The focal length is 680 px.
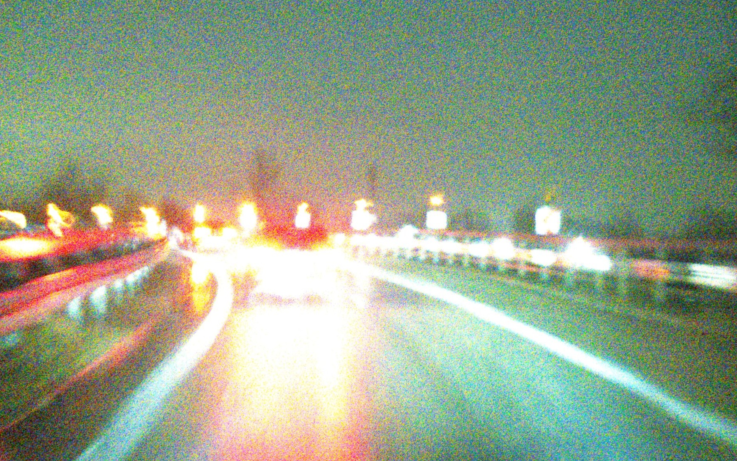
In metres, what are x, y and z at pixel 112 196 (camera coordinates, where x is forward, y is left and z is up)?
(63.91, 23.96, 3.02)

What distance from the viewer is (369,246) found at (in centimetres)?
3251

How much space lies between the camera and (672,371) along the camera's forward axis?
683 centimetres

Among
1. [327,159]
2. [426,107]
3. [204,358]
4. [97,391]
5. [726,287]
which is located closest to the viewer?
[97,391]

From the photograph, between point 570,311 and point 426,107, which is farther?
point 426,107

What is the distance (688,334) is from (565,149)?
8.76m

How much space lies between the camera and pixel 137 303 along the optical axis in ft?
35.8

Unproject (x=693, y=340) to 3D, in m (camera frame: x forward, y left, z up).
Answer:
(8.54, -4.15, -1.34)

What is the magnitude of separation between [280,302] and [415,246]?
1424 centimetres

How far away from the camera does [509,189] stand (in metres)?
17.7

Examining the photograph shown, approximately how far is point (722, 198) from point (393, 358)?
5.97m

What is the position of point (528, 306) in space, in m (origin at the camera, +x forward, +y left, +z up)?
(11.62, -2.76, -1.24)

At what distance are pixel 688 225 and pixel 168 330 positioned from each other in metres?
7.85

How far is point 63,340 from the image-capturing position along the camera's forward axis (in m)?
7.32

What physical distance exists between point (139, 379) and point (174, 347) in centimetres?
161

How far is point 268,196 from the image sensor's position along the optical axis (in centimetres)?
4656

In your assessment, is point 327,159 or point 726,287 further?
point 327,159

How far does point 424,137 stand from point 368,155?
7815mm

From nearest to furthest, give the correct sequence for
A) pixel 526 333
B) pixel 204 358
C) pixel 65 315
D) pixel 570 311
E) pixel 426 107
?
pixel 204 358, pixel 65 315, pixel 526 333, pixel 570 311, pixel 426 107

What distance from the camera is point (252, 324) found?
9.63 m

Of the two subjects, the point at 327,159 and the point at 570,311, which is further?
the point at 327,159

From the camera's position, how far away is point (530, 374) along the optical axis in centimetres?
671

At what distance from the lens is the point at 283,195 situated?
129 ft
